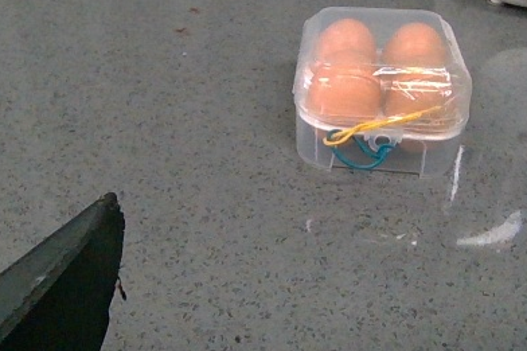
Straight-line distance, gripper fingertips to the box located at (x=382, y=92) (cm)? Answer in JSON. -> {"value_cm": 20.4}
